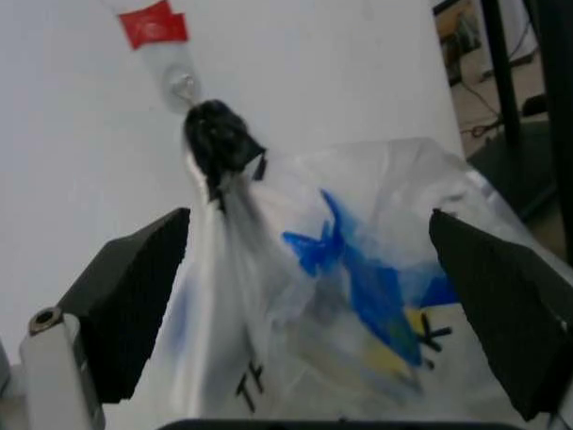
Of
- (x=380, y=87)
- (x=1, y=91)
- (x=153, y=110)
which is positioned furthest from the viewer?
(x=380, y=87)

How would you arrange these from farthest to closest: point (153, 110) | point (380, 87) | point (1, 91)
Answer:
point (380, 87) > point (153, 110) > point (1, 91)

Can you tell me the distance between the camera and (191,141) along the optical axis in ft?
0.956

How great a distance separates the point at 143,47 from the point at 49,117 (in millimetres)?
92

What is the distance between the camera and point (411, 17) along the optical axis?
1.748 feet

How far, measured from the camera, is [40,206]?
0.237m

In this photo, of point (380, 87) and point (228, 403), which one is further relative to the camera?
point (380, 87)

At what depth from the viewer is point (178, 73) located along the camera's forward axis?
302mm

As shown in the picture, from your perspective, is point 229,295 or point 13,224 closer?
point 13,224

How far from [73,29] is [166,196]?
5.03 inches

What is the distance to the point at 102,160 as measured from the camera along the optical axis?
0.262m

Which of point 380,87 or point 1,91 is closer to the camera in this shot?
point 1,91

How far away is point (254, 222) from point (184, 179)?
0.077 metres

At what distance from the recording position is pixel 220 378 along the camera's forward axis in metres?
0.275

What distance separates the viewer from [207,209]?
1.017ft

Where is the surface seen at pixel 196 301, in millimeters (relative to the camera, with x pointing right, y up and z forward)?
(-86, -62, 291)

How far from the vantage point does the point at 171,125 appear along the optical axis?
0.973 feet

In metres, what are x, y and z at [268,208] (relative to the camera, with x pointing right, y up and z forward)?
(-0.019, 0.005, 0.316)

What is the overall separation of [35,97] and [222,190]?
0.520 ft

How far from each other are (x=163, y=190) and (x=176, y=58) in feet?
0.327

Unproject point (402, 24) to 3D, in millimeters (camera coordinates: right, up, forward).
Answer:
(197, 240, 518)

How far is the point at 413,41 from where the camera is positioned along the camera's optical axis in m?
0.534

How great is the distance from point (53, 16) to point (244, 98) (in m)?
0.175
